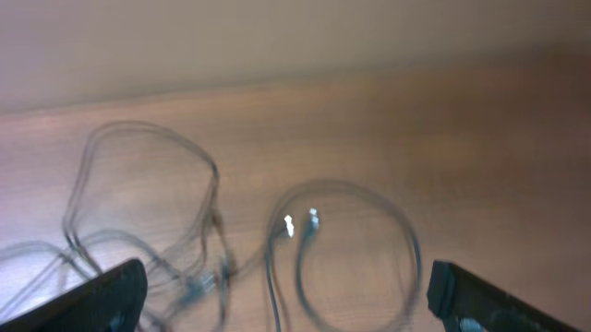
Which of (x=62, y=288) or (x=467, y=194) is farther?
(x=467, y=194)

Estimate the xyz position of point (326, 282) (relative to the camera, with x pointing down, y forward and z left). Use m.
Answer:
(0.129, 0.328, -0.037)

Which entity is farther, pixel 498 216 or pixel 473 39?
pixel 473 39

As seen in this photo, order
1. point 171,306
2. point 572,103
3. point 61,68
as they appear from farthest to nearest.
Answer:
point 572,103 > point 61,68 > point 171,306

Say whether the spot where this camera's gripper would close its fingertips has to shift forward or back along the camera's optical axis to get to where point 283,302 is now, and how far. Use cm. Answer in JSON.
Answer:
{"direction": "forward", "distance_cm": 22.3}

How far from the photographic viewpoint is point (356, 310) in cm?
31.3

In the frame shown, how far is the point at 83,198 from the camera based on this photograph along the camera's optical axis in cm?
38.3

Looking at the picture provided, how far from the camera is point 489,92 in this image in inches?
18.58

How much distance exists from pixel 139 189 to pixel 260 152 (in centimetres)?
16.5

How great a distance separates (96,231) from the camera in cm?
36.0

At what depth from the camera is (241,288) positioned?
12.82 inches

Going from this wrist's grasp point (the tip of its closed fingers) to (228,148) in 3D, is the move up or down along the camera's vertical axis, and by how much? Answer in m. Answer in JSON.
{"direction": "up", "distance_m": 0.059}

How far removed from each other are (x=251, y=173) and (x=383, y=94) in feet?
0.80

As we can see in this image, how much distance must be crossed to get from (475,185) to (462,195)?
24 millimetres

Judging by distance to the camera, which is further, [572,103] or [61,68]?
[572,103]

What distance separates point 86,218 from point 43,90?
221 mm

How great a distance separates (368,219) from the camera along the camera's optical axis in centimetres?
36.5

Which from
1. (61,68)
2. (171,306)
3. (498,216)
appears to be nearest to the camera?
(171,306)

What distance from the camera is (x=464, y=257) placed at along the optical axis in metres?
0.34

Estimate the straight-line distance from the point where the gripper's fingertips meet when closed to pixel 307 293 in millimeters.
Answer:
250

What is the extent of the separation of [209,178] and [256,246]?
0.373 feet

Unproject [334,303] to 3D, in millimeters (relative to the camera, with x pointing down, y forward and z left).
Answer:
(147, 317, -45)

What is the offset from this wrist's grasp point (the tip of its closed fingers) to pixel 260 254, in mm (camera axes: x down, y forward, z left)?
(67, 250, 36)

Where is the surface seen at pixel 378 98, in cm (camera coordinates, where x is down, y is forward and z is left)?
(-10.5, 46.8, -13.4)

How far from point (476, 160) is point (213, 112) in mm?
383

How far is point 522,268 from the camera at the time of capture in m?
0.33

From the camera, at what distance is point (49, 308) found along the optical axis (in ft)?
0.20
